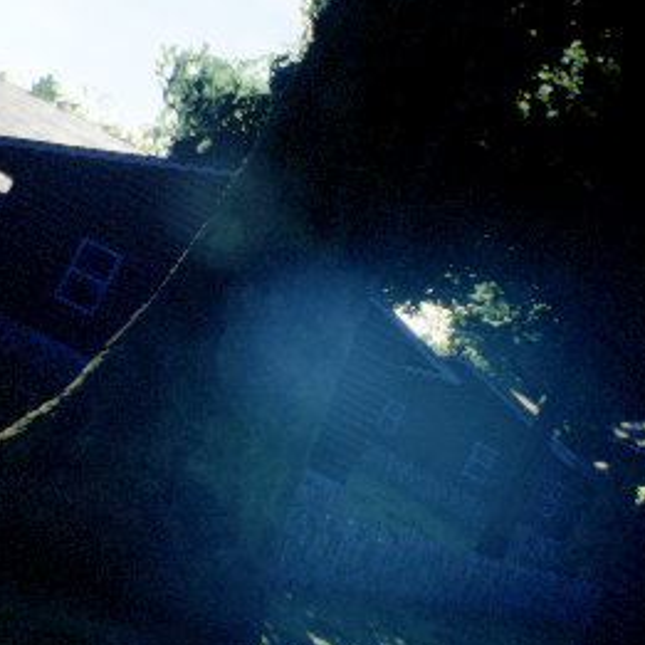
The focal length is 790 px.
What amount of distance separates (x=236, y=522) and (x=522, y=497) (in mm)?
12617

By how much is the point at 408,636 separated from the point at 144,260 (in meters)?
9.90

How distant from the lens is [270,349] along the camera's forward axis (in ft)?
29.4

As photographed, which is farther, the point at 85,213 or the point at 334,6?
the point at 85,213

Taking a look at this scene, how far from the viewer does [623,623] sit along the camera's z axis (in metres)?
13.6

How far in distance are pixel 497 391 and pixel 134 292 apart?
71.4ft

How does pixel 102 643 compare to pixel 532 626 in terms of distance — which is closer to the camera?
pixel 102 643

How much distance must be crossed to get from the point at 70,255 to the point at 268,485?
11.1 meters

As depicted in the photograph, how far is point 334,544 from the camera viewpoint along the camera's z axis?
12951 mm

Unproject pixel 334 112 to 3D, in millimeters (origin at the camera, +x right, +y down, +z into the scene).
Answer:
(126, -2481, 9129)

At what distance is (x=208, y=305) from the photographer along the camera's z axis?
8805mm

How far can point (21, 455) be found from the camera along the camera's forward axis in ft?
26.2

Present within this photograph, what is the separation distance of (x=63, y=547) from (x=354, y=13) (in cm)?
698

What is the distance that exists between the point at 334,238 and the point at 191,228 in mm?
10085

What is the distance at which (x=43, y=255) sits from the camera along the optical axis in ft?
59.3

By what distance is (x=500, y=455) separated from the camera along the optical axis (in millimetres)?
35782

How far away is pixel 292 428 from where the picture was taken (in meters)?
9.14

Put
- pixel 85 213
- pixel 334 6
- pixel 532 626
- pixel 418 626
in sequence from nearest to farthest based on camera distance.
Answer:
1. pixel 334 6
2. pixel 418 626
3. pixel 85 213
4. pixel 532 626

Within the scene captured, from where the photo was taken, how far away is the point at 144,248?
18391 mm

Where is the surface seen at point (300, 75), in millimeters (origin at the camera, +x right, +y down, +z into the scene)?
(-291, -3058, 9518)

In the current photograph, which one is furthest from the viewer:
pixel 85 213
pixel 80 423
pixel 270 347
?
pixel 85 213

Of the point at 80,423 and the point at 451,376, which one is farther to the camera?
the point at 451,376

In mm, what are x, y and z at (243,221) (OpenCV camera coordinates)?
(-926, -1185, 8963)
